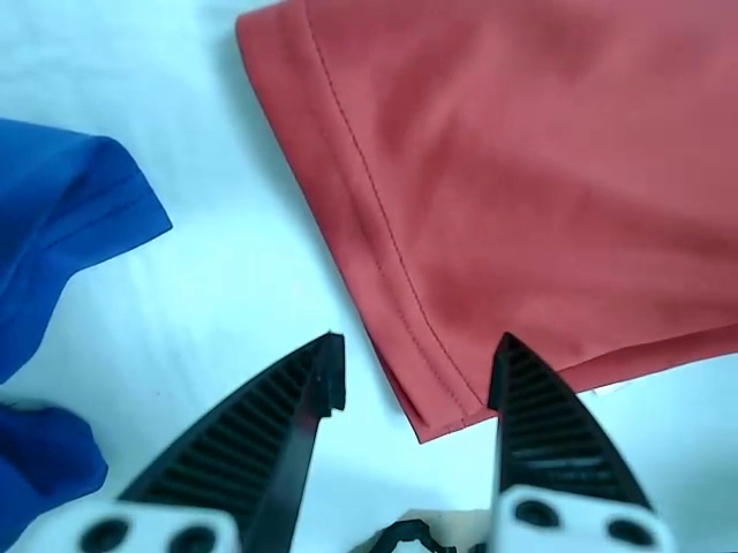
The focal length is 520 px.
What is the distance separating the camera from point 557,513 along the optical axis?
75 millimetres

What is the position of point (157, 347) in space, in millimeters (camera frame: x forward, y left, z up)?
(182, 74, -25)

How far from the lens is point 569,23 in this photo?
13.4cm

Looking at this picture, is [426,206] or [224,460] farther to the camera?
[426,206]

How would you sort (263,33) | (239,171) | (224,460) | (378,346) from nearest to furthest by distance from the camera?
(224,460) → (263,33) → (239,171) → (378,346)

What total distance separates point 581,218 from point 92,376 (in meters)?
0.175

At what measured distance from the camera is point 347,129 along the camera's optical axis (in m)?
0.141

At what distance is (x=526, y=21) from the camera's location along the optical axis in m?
0.133

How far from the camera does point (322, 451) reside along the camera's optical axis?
21.1 centimetres

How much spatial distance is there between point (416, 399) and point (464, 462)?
0.178 ft

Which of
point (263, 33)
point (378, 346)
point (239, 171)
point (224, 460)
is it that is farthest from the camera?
point (378, 346)

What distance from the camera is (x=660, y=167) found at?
0.509ft

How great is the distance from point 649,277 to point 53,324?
0.654 ft

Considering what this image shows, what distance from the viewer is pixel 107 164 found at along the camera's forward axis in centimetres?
14.0

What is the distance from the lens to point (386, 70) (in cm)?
13.6

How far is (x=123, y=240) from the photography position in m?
0.154

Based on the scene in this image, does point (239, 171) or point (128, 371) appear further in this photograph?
point (128, 371)

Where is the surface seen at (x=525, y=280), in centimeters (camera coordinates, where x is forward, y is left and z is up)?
(17.3, -5.2, -0.1)

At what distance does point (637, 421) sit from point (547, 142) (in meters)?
0.126

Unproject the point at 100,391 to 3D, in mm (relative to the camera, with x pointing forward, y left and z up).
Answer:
(191, 98, -42)

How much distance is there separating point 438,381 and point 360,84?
10.1 centimetres

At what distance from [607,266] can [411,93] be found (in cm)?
8.7

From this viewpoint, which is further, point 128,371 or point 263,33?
point 128,371
